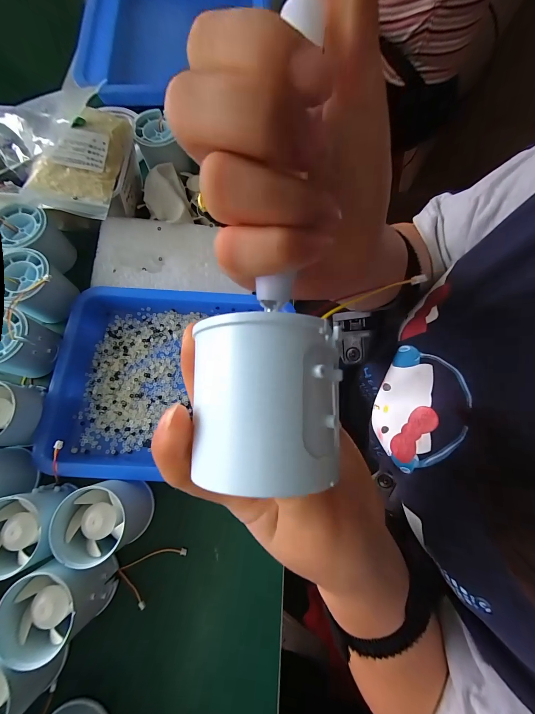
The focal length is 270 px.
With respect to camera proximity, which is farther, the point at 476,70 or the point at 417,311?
the point at 476,70

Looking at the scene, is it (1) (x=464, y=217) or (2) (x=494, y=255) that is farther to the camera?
(1) (x=464, y=217)

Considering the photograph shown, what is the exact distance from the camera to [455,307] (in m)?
0.185

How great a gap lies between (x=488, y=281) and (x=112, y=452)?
321 mm

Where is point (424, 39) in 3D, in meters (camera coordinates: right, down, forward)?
(0.296, -0.598, 0.517)

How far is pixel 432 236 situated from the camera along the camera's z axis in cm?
23.3

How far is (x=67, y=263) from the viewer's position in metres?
0.298

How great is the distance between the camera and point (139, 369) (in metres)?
0.273

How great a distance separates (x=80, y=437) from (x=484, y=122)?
119.6 cm

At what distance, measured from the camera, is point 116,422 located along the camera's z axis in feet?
0.848

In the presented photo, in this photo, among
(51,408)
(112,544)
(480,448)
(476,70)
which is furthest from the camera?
(476,70)

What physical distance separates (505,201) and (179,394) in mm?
300

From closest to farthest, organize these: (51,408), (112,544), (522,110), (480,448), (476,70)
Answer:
(480,448)
(112,544)
(51,408)
(476,70)
(522,110)

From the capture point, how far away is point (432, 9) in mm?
494

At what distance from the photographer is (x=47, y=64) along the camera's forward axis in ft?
2.728

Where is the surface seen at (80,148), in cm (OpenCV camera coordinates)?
(-17.5, -19.6, 25.6)

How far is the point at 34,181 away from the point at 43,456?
0.808ft

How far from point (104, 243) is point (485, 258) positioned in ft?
1.108

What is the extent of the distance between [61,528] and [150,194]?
1.057ft

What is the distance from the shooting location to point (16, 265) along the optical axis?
0.254 m

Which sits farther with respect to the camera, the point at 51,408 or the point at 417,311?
the point at 51,408

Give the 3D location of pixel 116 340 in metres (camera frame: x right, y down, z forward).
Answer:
(-0.154, -0.017, 0.280)

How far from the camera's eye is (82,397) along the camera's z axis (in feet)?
0.867
